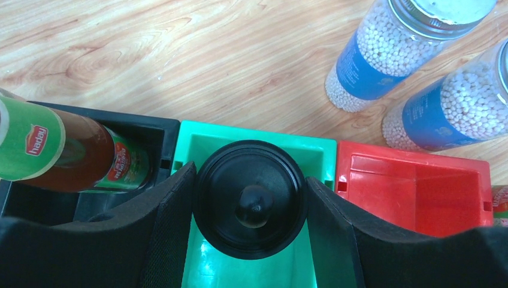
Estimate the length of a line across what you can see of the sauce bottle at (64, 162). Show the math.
Physical size ≈ 4.9 cm
Edges: (55, 191), (80, 115)
Size in the image = √((80 − 55)² + (191 − 115)²) = 80 px
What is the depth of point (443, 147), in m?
0.220
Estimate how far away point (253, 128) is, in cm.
27.9
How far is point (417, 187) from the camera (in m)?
0.267
